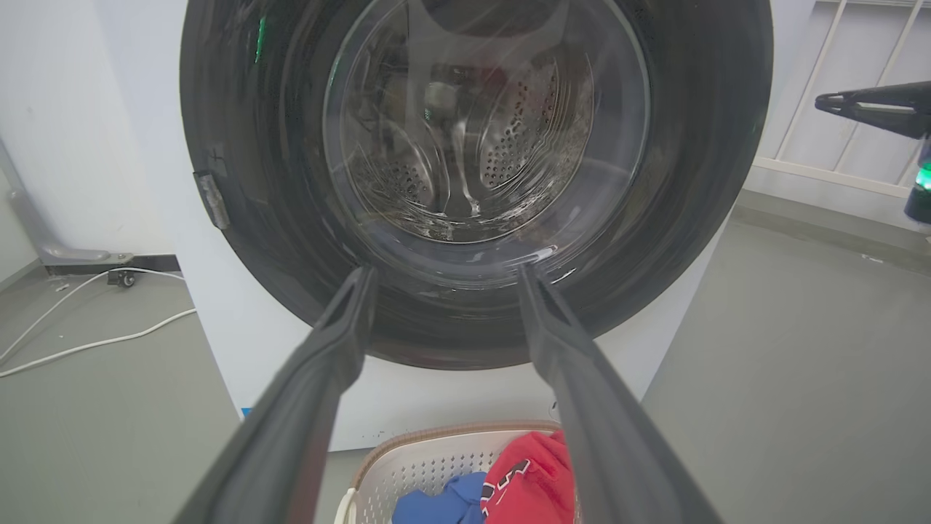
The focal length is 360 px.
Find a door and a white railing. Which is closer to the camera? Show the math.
Door: at (446, 271), depth ≈ 40.9 cm
White railing: at (821, 175), depth ≈ 136.1 cm
Comparison: 40.9 < 136.1
Closer: door
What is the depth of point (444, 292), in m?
0.397
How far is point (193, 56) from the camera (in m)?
0.239
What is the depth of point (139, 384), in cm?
64.7
